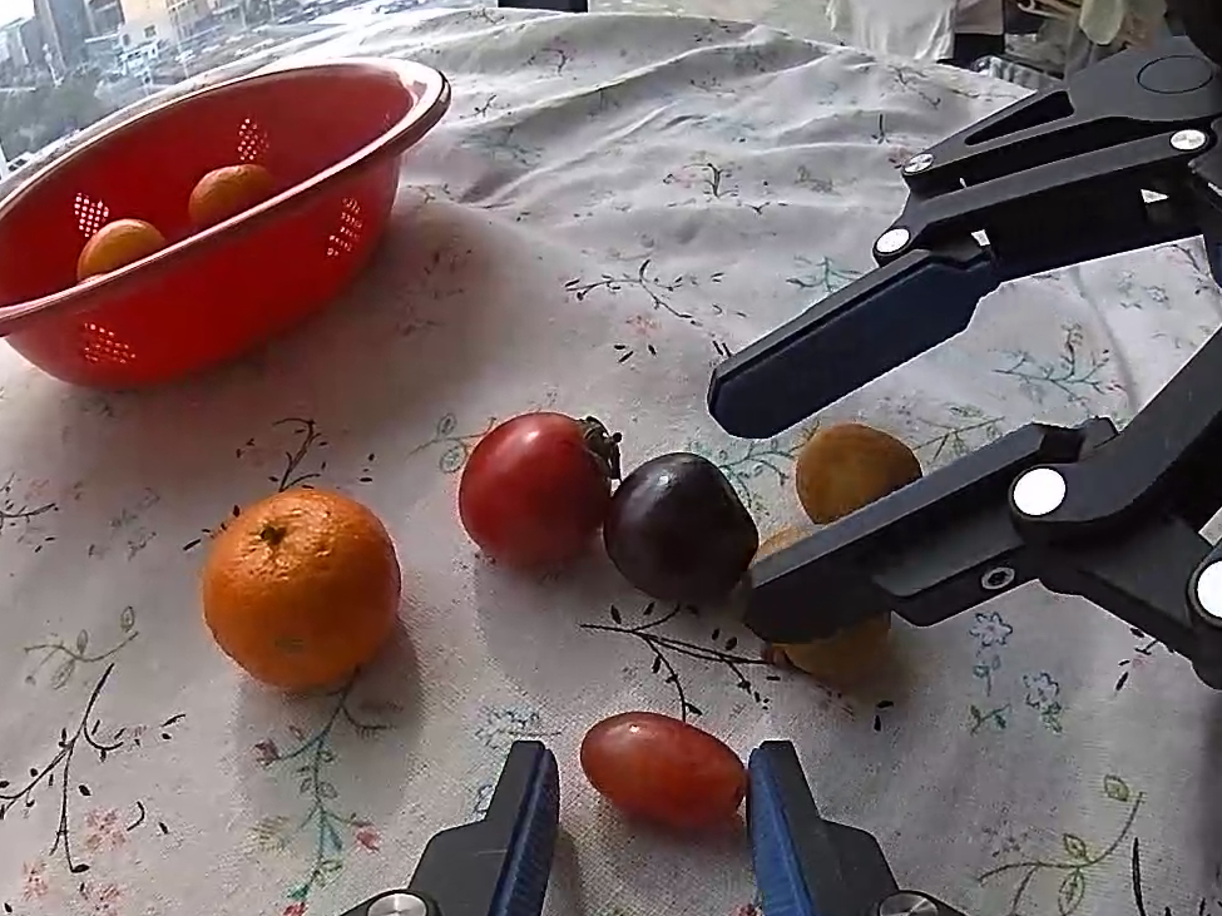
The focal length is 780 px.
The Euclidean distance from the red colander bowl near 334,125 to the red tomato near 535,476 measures 25.3 centimetres.
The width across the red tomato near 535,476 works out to 3.3 centimetres.
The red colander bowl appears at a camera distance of 28.9 centimetres.
